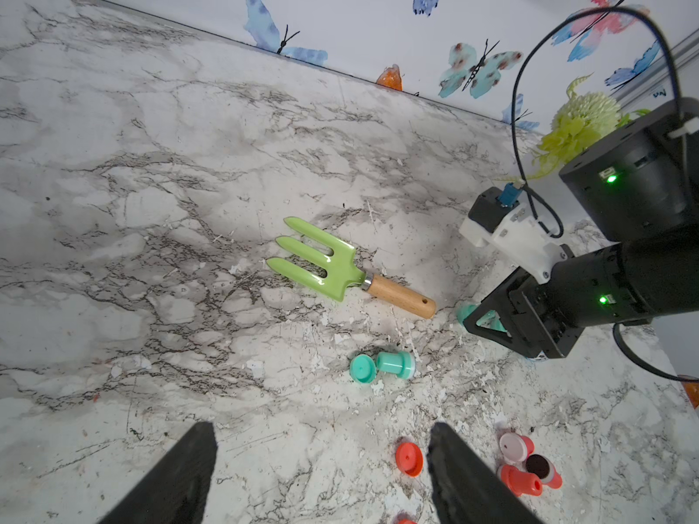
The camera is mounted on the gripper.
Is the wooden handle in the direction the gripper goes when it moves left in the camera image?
No.
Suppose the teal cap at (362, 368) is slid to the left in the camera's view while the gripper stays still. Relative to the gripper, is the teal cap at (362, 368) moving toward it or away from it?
Toward it.
